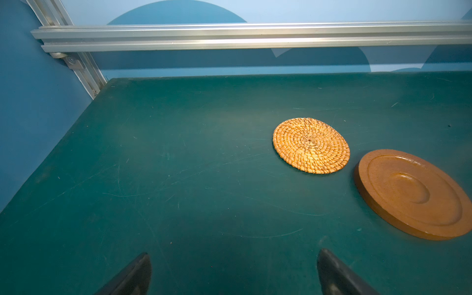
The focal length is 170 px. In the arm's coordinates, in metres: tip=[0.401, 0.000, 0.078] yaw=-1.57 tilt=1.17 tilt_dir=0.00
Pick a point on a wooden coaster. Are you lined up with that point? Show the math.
Wooden coaster: pixel (407, 189)
Going straight down, the gripper lands at: (231, 276)
Offset right in the image: about 0.201 m
Offset up in the image: about 0.076 m
Image right, in the arm's axes = (cos(yaw), sin(yaw)) = (cos(-1.57), sin(-1.57)) = (0.001, -1.000)
Image up, in the arm's axes = (-sin(yaw), cos(yaw)) = (1.000, 0.001)
Move = offset right * image right + offset up * image up = 0.201 * (0.001, -1.000) + 0.076 * (1.000, 0.001) = (0.076, -0.201) m
Goal = tip + move = (0.401, 0.000) + (0.076, -0.201) = (0.477, -0.201) m
Length of the move = sqrt(0.076^2 + (-0.201)^2) = 0.215 m
Lined up (within 0.02 m)? 0.215 >= 0.02, so no
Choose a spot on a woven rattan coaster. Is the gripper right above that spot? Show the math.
Woven rattan coaster: pixel (312, 146)
Going straight down, the gripper lands at: (231, 276)
Offset right in the image: about 0.114 m
Offset up in the image: about 0.142 m
Image right, in the arm's axes = (cos(yaw), sin(yaw)) = (cos(-1.57), sin(-1.57)) = (0.001, -1.000)
Image up, in the arm's axes = (-sin(yaw), cos(yaw)) = (1.000, 0.001)
Move = offset right * image right + offset up * image up = 0.114 * (0.001, -1.000) + 0.142 * (1.000, 0.001) = (0.142, -0.114) m
Goal = tip + move = (0.401, 0.000) + (0.142, -0.114) = (0.543, -0.114) m
Length of the move = sqrt(0.142^2 + (-0.114)^2) = 0.182 m
Lined up (within 0.02 m)? 0.182 >= 0.02, so no
